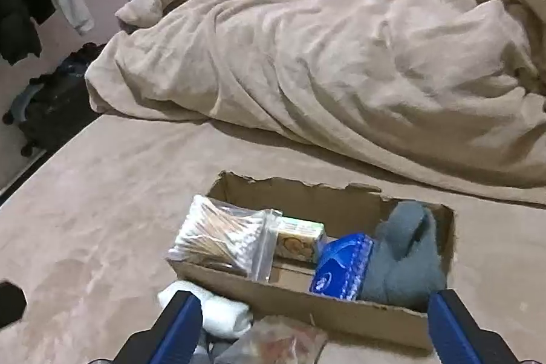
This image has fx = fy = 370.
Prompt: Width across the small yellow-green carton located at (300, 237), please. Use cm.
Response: 4.3 cm

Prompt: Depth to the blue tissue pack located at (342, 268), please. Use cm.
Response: 32.0 cm

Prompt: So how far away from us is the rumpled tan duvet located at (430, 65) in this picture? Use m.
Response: 0.404 m

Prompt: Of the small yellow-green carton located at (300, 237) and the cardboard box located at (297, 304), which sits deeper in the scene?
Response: the small yellow-green carton

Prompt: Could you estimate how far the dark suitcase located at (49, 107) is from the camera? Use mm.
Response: 1167 mm

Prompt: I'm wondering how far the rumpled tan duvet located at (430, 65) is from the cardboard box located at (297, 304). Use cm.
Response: 30.3 cm

